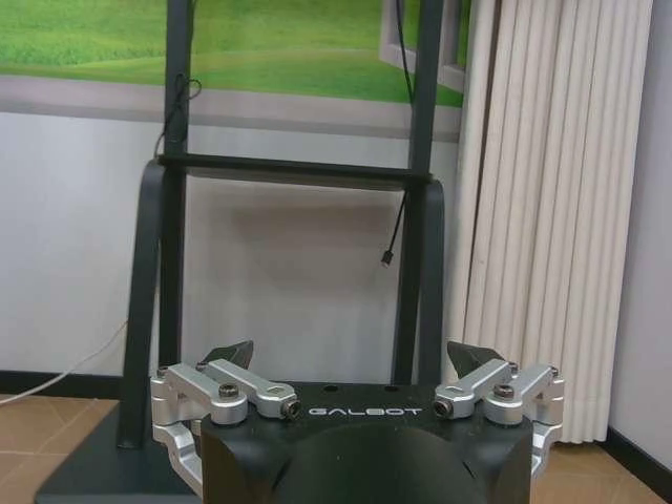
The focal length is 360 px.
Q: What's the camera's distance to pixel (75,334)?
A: 31 in
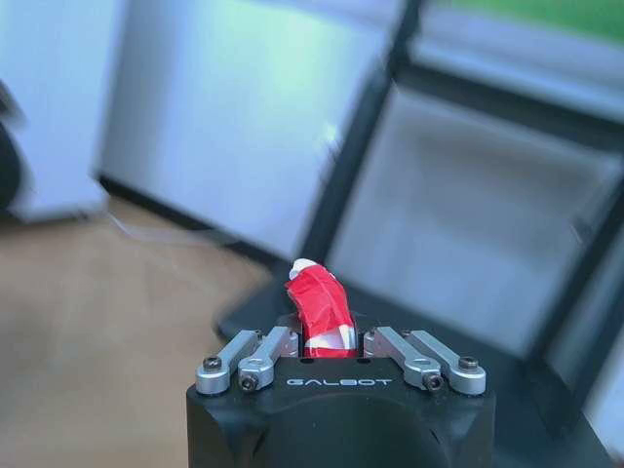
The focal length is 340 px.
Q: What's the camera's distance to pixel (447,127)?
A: 30 in
